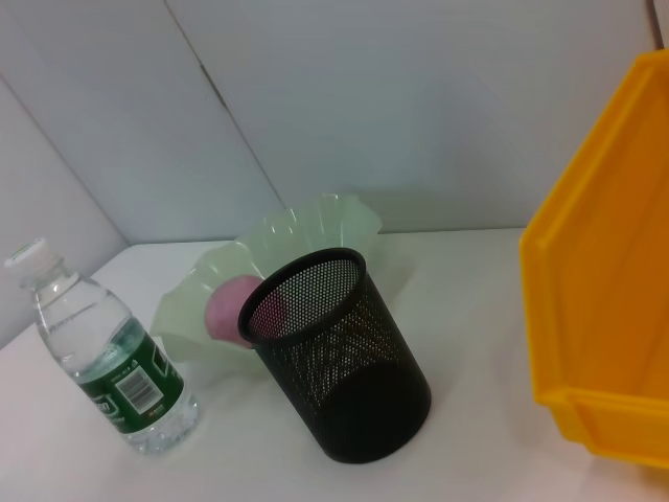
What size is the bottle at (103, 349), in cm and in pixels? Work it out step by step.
Physical span ≈ 17.8 cm
Endpoints: (24, 246), (175, 442)
Span in pixels = √((175 − 24)² + (442 − 246)²) = 247 px
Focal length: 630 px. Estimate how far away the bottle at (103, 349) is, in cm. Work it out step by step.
Depth = focal length × physical span / span in pixels = 630 × 17.8 / 247 = 45.4 cm
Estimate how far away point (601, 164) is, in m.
0.300
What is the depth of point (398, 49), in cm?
46.6
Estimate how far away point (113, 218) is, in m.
0.948
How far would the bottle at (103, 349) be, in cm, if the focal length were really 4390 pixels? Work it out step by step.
Depth = focal length × physical span / span in pixels = 4390 × 17.8 / 247 = 316.4 cm
